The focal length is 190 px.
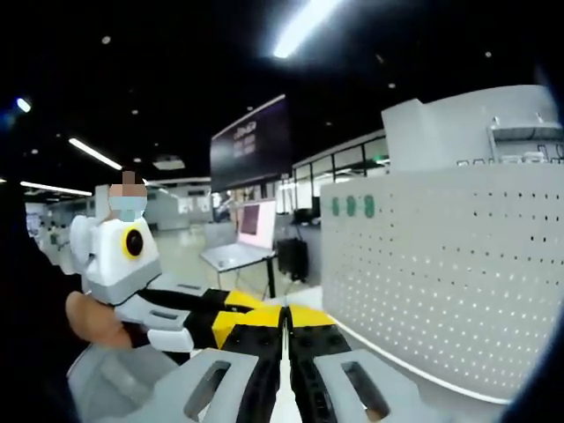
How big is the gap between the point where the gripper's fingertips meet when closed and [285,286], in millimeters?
2535

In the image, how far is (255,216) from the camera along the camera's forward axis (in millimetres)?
927

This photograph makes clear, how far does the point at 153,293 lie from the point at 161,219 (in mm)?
5919

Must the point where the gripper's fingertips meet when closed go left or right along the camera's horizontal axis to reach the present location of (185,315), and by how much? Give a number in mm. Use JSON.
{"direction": "left", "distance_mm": 81}

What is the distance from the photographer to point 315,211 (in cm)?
296.3

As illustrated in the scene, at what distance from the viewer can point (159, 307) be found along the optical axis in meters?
0.106

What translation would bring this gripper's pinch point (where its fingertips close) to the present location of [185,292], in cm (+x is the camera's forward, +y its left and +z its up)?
(0.7, 9.6, -0.8)

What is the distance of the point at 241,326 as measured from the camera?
7.5 cm

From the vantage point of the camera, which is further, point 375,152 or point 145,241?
point 375,152

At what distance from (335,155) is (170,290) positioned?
16.209 ft

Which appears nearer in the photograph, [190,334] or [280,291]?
[190,334]

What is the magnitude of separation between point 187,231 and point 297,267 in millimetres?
3732

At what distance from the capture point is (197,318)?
0.341ft

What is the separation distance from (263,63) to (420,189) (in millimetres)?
2268

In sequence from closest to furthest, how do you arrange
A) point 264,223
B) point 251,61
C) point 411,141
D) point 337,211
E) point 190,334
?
point 190,334 < point 337,211 < point 264,223 < point 251,61 < point 411,141

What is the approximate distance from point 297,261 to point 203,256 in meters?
1.959

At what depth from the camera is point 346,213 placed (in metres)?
0.393

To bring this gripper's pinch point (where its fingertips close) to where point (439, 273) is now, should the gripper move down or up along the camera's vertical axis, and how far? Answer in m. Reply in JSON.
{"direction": "down", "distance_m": 0.029}

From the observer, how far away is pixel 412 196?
9.61 inches

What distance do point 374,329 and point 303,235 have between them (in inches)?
95.99

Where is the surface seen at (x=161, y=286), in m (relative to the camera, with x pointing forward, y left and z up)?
(0.133, 0.111, -0.062)

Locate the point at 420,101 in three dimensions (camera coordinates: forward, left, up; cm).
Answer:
(182.0, -203.5, 173.8)

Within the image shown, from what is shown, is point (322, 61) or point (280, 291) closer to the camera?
point (322, 61)

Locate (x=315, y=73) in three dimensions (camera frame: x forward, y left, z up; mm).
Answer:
(1823, -382, 1827)

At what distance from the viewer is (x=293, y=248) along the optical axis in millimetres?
2661

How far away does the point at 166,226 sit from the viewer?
4.794 metres

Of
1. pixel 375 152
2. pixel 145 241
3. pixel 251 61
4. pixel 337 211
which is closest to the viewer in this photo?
pixel 145 241
